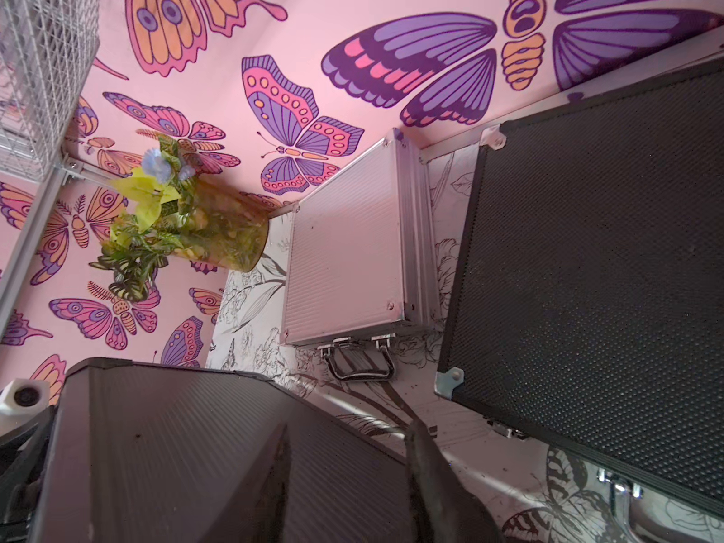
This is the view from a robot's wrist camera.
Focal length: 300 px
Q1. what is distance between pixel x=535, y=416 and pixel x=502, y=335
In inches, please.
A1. 1.8 inches

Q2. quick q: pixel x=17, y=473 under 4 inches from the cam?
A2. no

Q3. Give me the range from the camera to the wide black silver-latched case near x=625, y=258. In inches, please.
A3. 6.7 inches

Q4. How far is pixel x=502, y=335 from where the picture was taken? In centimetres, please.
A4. 20.6 centimetres

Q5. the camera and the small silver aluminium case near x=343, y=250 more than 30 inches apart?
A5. no

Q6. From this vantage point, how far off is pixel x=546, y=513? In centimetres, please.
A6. 21.7 centimetres

